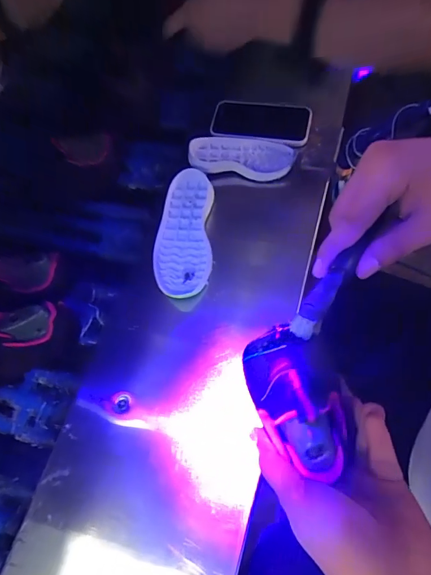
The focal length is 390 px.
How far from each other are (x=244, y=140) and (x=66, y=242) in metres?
0.337

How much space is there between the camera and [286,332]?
0.820ft

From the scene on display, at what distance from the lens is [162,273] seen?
1.735 feet

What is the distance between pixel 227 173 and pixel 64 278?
0.302 m

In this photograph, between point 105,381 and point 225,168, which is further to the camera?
point 105,381

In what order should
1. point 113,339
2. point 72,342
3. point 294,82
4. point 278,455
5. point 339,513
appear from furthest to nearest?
point 113,339
point 72,342
point 294,82
point 278,455
point 339,513

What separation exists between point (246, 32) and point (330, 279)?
0.430 meters

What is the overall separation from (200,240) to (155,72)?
0.494m

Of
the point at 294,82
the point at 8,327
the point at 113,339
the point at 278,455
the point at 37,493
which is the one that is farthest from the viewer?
the point at 113,339

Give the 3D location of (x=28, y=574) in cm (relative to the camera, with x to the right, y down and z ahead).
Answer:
(-20.2, 31.1, 40.1)

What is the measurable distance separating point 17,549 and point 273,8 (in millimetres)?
698

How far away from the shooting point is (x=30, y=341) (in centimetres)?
49.7

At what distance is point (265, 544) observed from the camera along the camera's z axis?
1.745 ft

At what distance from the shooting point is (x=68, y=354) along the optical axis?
596 millimetres

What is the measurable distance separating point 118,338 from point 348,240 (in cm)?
50.8

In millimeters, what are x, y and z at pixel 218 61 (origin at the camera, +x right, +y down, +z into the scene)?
(4, -306, 539)

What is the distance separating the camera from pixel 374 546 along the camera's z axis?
214 mm

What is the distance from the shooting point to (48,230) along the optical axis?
665mm

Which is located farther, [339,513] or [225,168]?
[225,168]

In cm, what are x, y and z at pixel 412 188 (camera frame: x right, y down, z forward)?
(13.3, -6.7, 26.6)

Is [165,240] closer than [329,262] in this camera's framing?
No

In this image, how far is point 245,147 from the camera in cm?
60.9

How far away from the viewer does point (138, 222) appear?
25.00 inches
